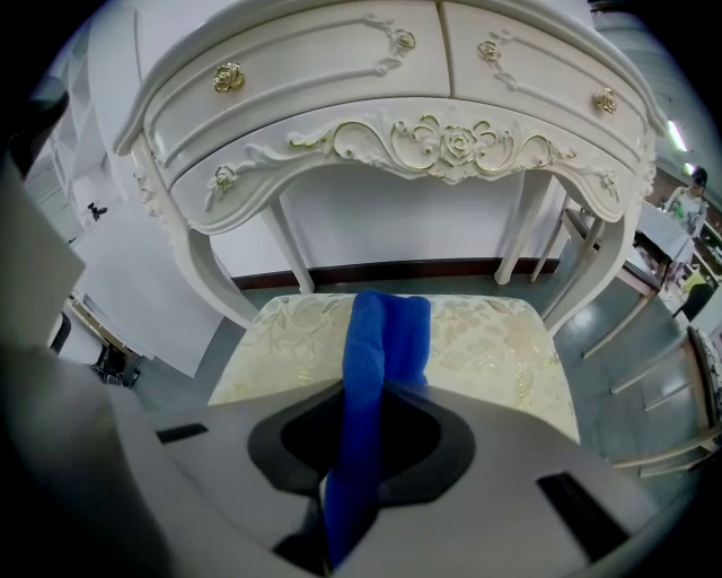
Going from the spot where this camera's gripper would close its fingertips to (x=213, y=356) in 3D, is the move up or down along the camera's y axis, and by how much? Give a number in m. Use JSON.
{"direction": "down", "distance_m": 0.251}

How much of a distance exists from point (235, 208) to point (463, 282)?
33.49 inches

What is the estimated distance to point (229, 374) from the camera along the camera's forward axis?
5.20 inches

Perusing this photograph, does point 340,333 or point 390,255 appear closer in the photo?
point 340,333

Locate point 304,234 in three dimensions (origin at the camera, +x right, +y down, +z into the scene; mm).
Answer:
(-252, -250, 678)

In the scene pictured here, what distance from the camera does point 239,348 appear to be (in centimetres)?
15.4

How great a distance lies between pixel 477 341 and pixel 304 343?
149 millimetres

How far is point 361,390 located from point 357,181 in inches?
24.15

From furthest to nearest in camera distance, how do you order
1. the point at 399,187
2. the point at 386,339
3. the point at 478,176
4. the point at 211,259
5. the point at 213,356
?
the point at 213,356 > the point at 399,187 > the point at 211,259 > the point at 478,176 > the point at 386,339

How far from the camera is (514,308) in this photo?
0.450 ft

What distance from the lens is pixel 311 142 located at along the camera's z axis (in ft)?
0.424

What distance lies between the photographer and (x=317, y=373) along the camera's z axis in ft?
0.408

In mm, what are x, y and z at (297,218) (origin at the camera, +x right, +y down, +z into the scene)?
(-266, -300, 626)

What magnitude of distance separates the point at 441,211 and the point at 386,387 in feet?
2.177

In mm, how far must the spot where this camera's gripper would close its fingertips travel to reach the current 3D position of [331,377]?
25

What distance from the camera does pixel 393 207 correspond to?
1.901 feet

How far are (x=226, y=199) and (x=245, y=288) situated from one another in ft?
3.173

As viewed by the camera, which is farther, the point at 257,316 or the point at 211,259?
the point at 211,259

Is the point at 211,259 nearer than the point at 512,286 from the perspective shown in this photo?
Yes

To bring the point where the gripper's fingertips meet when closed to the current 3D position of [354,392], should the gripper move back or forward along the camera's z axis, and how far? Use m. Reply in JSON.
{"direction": "back", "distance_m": 0.018}

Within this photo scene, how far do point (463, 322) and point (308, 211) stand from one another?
65.2cm

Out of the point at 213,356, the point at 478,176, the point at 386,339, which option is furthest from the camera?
the point at 213,356

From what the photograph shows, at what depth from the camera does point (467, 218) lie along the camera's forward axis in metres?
0.576

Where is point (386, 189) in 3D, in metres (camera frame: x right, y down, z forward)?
(0.079, -0.361, 0.533)

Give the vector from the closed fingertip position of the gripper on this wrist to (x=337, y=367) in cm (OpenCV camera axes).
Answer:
(-1.3, 0.5, 2.0)

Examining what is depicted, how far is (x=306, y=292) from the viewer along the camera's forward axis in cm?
81.1

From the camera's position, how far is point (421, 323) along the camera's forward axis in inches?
4.55
